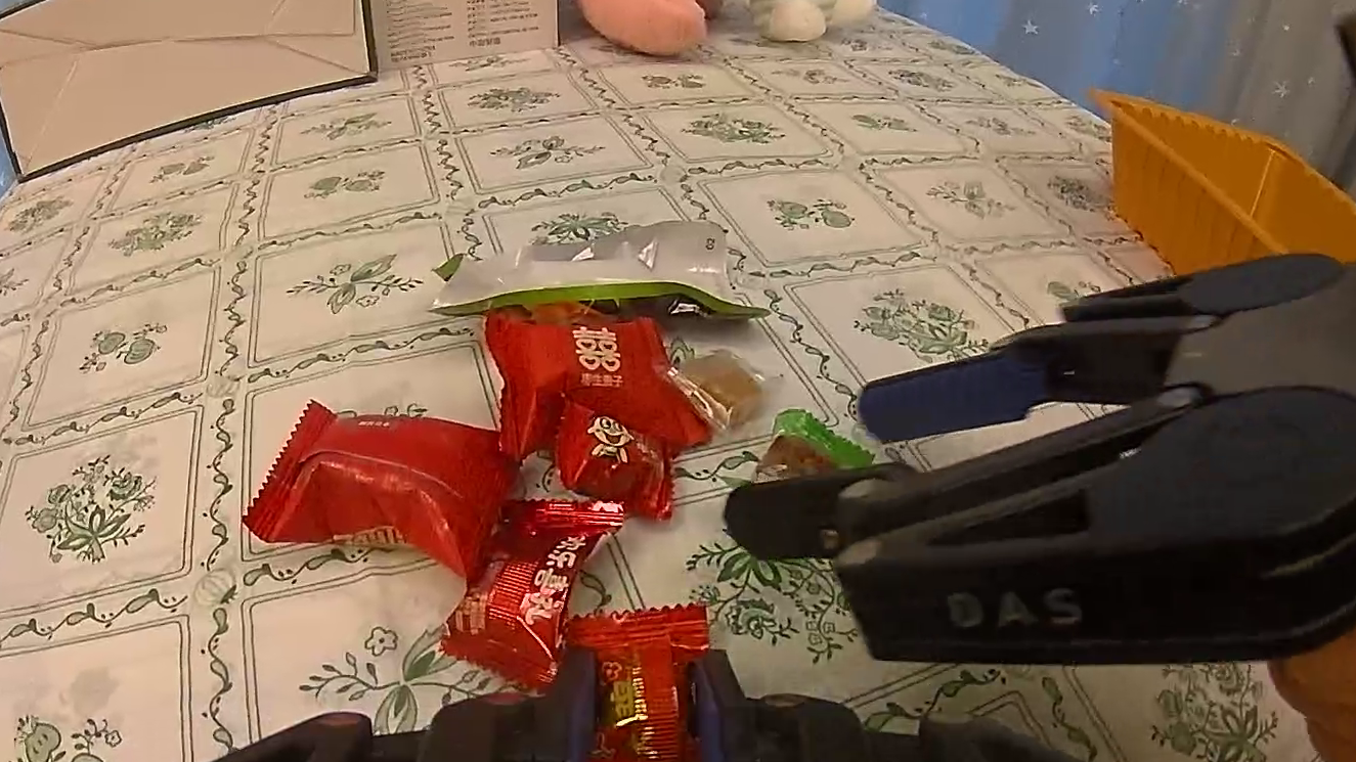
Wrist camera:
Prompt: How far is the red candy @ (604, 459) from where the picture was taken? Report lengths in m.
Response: about 0.195m

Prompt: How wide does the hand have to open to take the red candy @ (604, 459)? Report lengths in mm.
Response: about 19mm

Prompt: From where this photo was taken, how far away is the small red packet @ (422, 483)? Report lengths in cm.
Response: about 17.9cm

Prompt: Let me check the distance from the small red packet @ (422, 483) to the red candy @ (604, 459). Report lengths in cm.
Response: about 4.6cm

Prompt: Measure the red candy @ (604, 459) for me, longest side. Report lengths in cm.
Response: about 3.4cm

